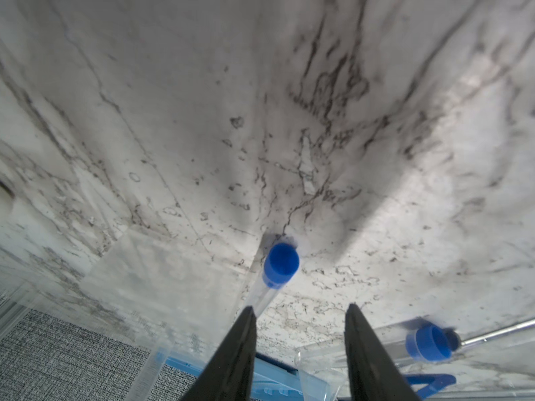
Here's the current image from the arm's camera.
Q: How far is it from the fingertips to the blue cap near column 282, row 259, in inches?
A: 0.9 in.
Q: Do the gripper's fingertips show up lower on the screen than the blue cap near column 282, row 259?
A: Yes.
